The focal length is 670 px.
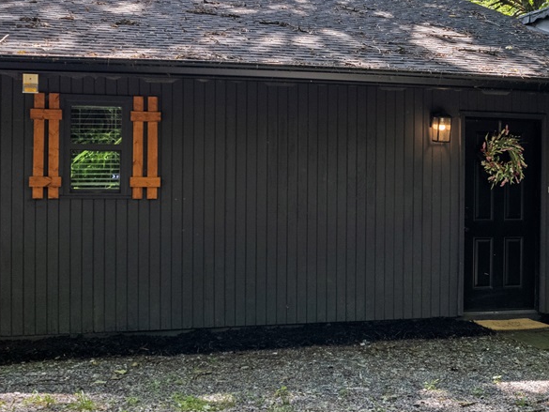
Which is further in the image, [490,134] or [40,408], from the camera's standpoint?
[490,134]

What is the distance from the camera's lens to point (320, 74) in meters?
5.19

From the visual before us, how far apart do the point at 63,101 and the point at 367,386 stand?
323 cm

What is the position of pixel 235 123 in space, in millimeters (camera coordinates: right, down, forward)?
(-329, -713, 5782)

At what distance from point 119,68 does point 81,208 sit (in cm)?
128

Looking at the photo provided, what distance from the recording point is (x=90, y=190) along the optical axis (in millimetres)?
5591

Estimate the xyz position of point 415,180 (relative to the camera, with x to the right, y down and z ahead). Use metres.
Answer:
(1.31, -0.24, 6.13)

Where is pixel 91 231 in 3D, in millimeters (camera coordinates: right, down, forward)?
(-1458, 194, 5597)

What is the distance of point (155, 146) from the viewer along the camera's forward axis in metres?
5.60

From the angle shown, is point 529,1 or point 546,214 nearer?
point 546,214

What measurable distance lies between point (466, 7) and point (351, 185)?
11.5 feet

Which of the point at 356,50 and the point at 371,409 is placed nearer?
the point at 371,409

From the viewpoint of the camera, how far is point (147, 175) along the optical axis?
5.63 m

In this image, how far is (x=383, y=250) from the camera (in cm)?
611

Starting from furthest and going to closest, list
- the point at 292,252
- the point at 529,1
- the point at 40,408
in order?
the point at 529,1
the point at 292,252
the point at 40,408

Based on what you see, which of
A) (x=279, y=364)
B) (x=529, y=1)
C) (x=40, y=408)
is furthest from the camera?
(x=529, y=1)

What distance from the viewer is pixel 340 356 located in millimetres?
5199

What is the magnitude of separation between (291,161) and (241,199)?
21.5 inches

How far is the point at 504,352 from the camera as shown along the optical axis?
206 inches

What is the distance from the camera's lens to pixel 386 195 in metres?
6.09

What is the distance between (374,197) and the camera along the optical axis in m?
6.07

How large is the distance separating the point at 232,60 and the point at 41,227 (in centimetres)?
202

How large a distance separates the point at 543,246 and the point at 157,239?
3.64 metres
